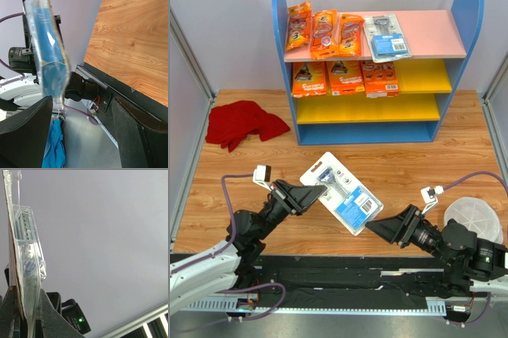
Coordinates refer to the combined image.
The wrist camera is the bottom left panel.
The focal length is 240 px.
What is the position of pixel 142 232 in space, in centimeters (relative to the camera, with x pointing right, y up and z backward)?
(20.0, 7.6, -92.4)

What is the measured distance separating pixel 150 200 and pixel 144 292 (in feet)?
1.084

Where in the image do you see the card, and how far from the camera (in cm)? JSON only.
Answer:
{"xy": [23, 233], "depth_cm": 11.7}

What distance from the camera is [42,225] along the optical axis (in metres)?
0.801

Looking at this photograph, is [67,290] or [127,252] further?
[127,252]

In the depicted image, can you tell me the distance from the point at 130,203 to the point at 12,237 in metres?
0.832

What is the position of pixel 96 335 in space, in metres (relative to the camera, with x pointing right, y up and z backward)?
(0.042, -0.297, -0.885)

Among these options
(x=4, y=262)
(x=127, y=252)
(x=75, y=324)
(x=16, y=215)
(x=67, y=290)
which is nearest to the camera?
(x=16, y=215)

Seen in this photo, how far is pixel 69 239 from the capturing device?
2.739 ft

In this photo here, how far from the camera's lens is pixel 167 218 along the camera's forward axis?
95.2 centimetres

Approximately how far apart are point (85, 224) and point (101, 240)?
0.083 metres

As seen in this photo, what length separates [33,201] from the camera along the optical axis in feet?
2.580

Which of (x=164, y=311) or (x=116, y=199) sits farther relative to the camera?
(x=164, y=311)

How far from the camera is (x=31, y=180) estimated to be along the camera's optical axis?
2.562 ft

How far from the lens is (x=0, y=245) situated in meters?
0.757

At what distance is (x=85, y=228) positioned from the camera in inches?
33.55

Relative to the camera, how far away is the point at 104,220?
2.863 ft

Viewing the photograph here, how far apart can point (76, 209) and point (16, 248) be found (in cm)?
74.7
